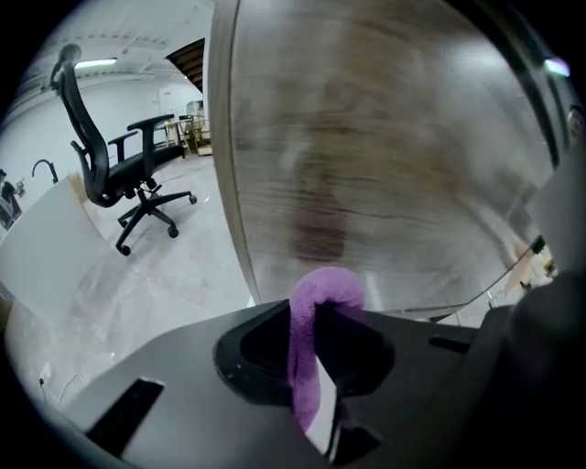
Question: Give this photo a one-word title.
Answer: Wiping

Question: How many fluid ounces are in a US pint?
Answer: 16 fluid ounces

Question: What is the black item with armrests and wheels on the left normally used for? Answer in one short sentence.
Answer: It is normally used for sitting on, such as at a desk.

Question: State how much farther from the camera the point at column 299, row 207 is than the purple cloth seen at column 324, row 285. I need it in centimetres.
Answer: 3.3

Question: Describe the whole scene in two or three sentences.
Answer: My gripper is holding a soft purple cloth in front of a large, brownish-grey panel with a streaky, slightly shiny surface. To the left, a black office chair on wheels stands on a pale floor in a bright, white-walled room.

